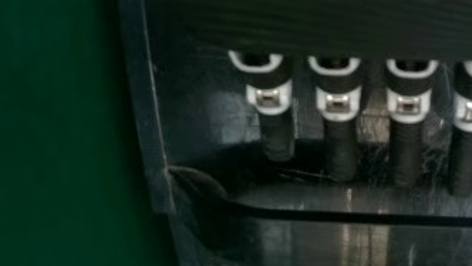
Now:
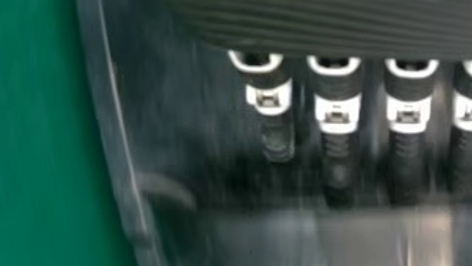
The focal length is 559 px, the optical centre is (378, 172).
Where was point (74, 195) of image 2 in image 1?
[113, 179]
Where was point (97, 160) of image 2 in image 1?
[128, 140]
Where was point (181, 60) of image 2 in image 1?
[221, 68]
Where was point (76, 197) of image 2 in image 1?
[114, 180]
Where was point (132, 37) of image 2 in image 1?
[174, 43]
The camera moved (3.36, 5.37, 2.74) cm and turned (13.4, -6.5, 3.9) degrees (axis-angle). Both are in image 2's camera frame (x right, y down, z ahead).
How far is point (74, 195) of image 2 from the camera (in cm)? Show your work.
In image 1: (113, 179)
Lens distortion: too large to triangulate
Estimated depth ≈ 20.0 cm
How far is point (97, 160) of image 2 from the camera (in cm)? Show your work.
In image 1: (128, 140)
Lens distortion: too large to triangulate
Estimated depth ≈ 21.6 cm
